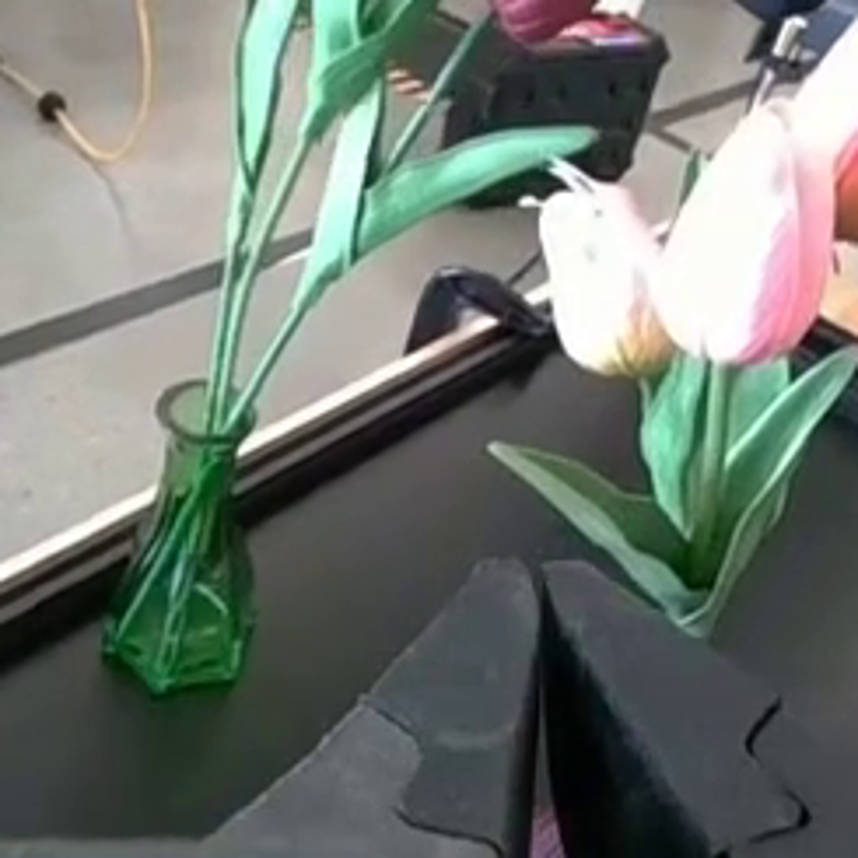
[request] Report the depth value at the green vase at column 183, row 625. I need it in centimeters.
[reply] The camera is 46.1 centimeters from the green vase at column 183, row 625.
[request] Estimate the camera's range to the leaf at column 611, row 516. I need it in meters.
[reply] The depth is 0.239 meters.
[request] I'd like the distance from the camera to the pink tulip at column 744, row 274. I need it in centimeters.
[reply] It's roughly 19.6 centimeters from the lens.
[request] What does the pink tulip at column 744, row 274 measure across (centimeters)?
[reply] Close to 2.8 centimeters.
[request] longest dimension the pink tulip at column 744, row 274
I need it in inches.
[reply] close to 1.6 inches
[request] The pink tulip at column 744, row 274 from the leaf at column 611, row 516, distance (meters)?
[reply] It's about 0.065 meters.
